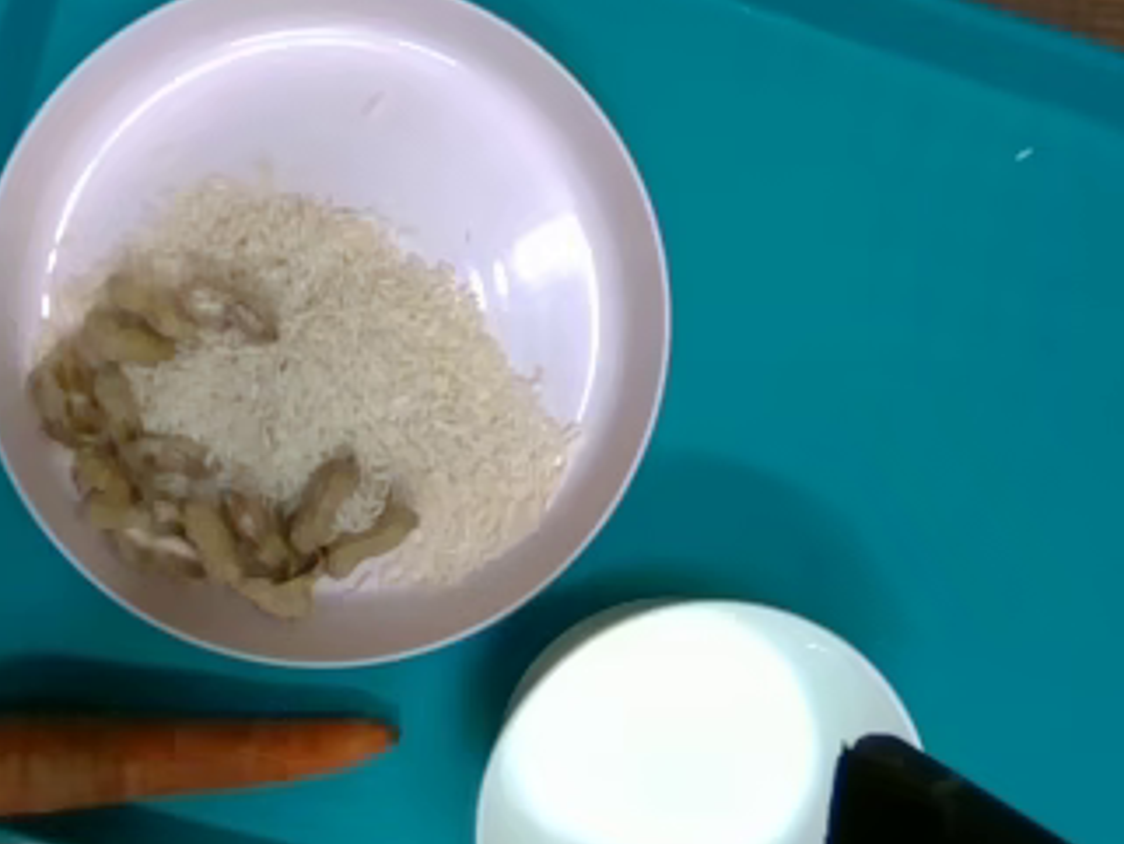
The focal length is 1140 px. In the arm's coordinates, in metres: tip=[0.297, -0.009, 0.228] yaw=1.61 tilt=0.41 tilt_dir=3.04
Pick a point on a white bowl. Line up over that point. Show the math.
White bowl: at (323, 82)
Going straight down, the gripper lands at: (349, 465)
Gap right in the picture ≈ -0.007 m
Gap up in the picture ≈ 0.104 m
Picture right, in the arm's axes = (cos(yaw), sin(yaw)) = (cos(1.61), sin(1.61)) = (-0.039, 0.999)
Picture up, in the arm's axes = (-sin(yaw), cos(yaw)) = (-0.999, -0.039)
Move = gap right × picture right + gap up × picture up = -0.007 × (-0.039, 0.999) + 0.104 × (-0.999, -0.039) = (-0.104, -0.011) m
Target = tip + move = (0.297, -0.009) + (-0.104, -0.011) = (0.193, -0.020) m
Length of the move = √((-0.104)² + (-0.011)²) = 0.105 m
Already lined up (within 0.02 m)? 0.105 ≥ 0.02, so no
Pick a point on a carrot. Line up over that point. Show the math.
Carrot: at (54, 761)
Going straight down, the gripper lands at: (349, 465)
Gap right in the picture ≈ -0.077 m
Gap up in the picture ≈ -0.078 m
Picture right, in the arm's axes = (cos(yaw), sin(yaw)) = (cos(1.61), sin(1.61)) = (-0.039, 0.999)
Picture up, in the arm's axes = (-sin(yaw), cos(yaw)) = (-0.999, -0.039)
Move = gap right × picture right + gap up × picture up = -0.077 × (-0.039, 0.999) + (-0.078) × (-0.999, -0.039) = (0.081, -0.074) m
Target = tip + move = (0.297, -0.009) + (0.081, -0.074) = (0.378, -0.083) m
Length of the move = √(0.081² + (-0.074)²) = 0.110 m
Already lined up (within 0.02 m)? 0.110 ≥ 0.02, so no
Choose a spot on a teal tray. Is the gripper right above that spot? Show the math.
Teal tray: at (1048, 267)
Going straight down, the gripper lands at: (349, 465)
Gap right in the picture ≈ 0.206 m
Gap up in the picture ≈ 0.056 m
Picture right, in the arm's axes = (cos(yaw), sin(yaw)) = (cos(1.61), sin(1.61)) = (-0.039, 0.999)
Picture up, in the arm's axes = (-sin(yaw), cos(yaw)) = (-0.999, -0.039)
Move = gap right × picture right + gap up × picture up = 0.206 × (-0.039, 0.999) + 0.056 × (-0.999, -0.039) = (-0.064, 0.204) m
Target = tip + move = (0.297, -0.009) + (-0.064, 0.204) = (0.233, 0.195) m
Length of the move = √((-0.064)² + 0.204²) = 0.214 m
Lined up (within 0.02 m)? 0.214 ≥ 0.02, so no
